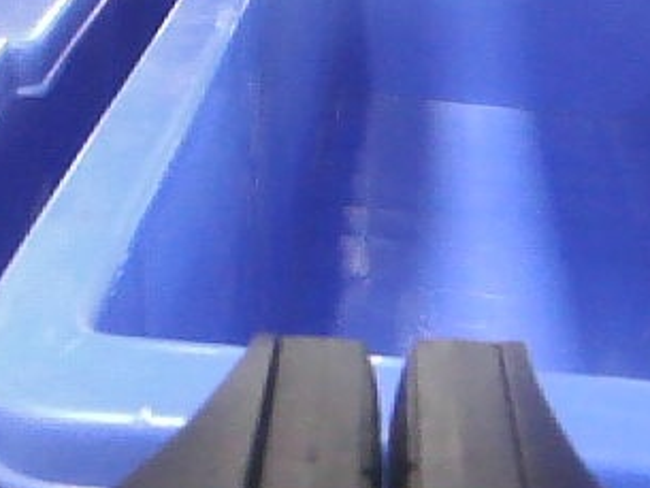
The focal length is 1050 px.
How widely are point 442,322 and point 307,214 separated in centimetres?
8.1

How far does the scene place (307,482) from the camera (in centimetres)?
9.2

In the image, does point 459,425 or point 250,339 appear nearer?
point 459,425

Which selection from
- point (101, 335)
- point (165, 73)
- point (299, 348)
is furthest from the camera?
point (165, 73)

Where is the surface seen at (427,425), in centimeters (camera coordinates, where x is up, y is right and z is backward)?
(-1.7, 1.0, -10.0)

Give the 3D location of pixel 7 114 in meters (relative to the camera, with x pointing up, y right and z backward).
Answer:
(0.031, -0.074, -0.249)

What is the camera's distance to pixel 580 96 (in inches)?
23.51

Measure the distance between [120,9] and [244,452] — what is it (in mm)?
273

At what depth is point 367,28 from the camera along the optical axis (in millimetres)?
588

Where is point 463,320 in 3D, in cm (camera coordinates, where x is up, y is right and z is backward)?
(-3.2, 5.7, -43.5)

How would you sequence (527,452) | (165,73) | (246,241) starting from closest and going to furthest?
(527,452), (165,73), (246,241)

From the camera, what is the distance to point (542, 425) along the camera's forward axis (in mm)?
101

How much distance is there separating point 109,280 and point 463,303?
293mm

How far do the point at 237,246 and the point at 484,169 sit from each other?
0.278 metres

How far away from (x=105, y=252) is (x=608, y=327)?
30.4cm

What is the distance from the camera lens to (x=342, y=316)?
43.4 centimetres

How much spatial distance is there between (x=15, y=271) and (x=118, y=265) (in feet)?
0.051

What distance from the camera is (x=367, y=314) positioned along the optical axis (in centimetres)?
43.6

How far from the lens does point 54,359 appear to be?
152mm

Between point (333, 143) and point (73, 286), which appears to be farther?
point (333, 143)

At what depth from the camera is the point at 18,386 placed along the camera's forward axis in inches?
5.80

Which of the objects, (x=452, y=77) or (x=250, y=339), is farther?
(x=452, y=77)

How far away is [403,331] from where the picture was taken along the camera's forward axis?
427 millimetres
